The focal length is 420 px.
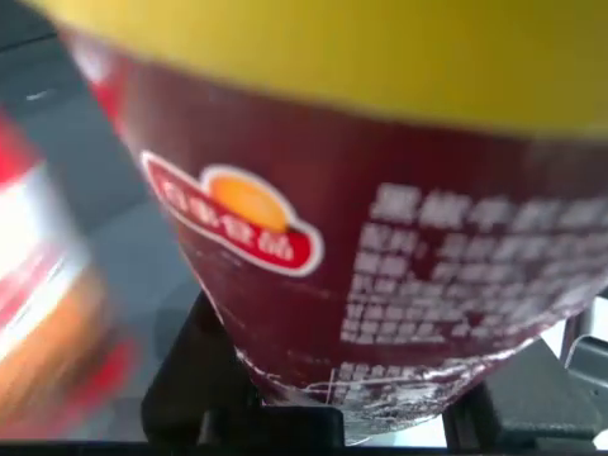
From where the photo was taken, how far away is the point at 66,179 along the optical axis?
347 millimetres

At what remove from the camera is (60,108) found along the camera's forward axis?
0.333 m

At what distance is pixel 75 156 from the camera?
350mm

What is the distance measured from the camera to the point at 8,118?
311 millimetres

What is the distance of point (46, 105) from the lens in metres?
0.325

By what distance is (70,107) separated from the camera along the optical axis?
33.7 centimetres

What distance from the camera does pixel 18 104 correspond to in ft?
1.025
